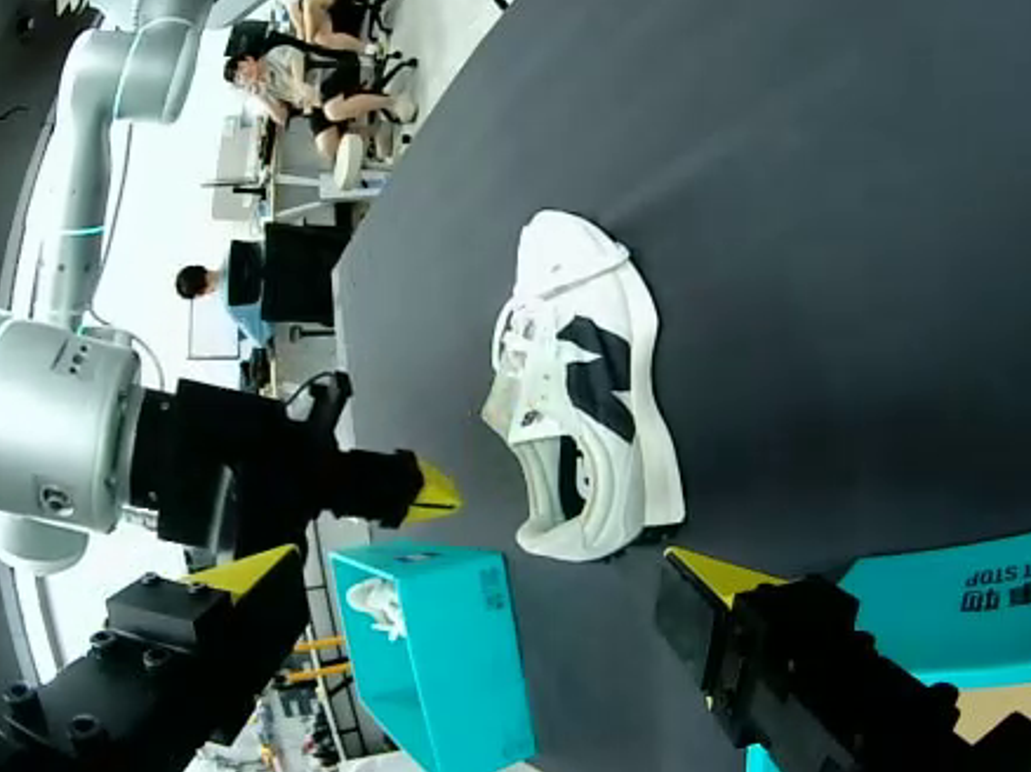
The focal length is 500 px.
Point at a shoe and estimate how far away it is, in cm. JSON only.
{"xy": [582, 394], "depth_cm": 34.1}
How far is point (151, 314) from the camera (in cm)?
283.8
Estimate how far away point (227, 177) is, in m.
3.233
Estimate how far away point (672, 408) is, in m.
0.362
